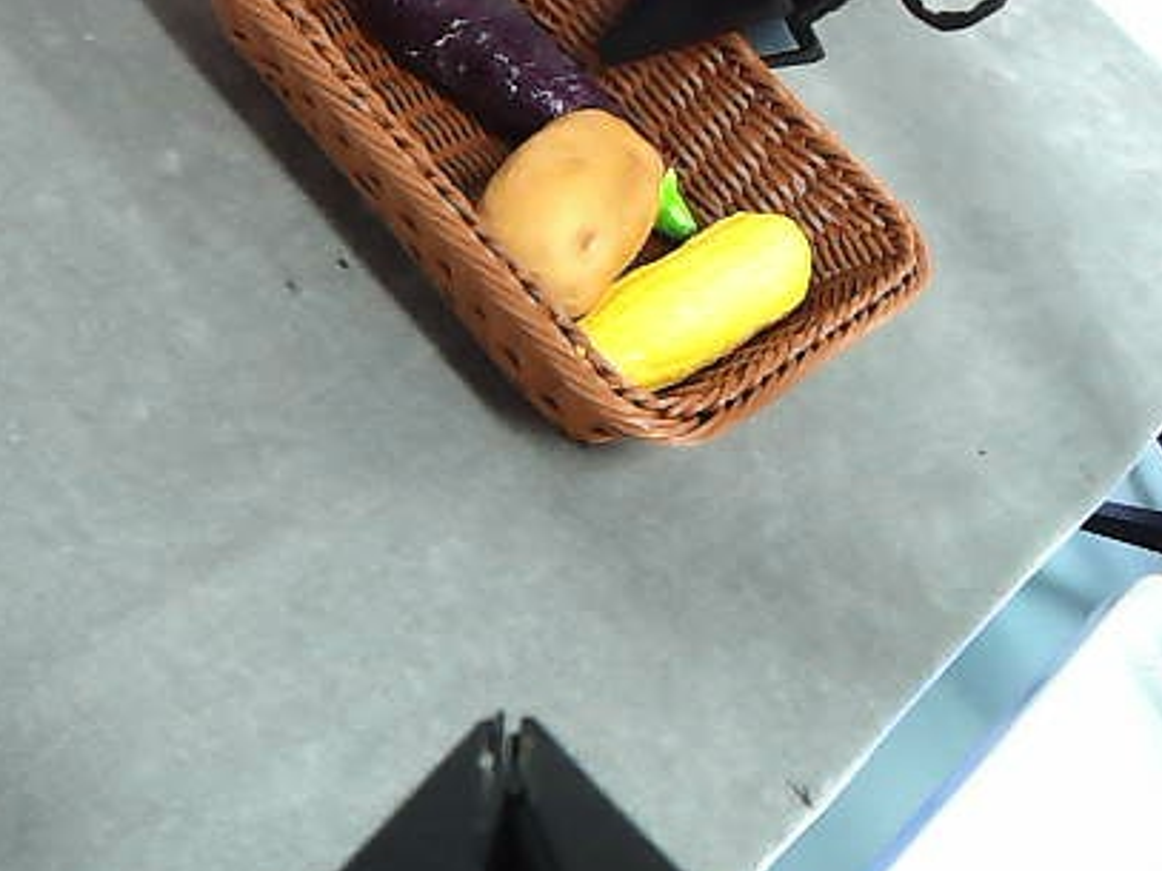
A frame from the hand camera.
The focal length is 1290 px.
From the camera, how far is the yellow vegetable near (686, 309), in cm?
Estimated at 46.3 cm.

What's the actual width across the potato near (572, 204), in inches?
2.2 in wide.

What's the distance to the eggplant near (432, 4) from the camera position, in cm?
It's roughly 51.1 cm from the lens.

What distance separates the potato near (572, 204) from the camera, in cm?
Around 44.8 cm.

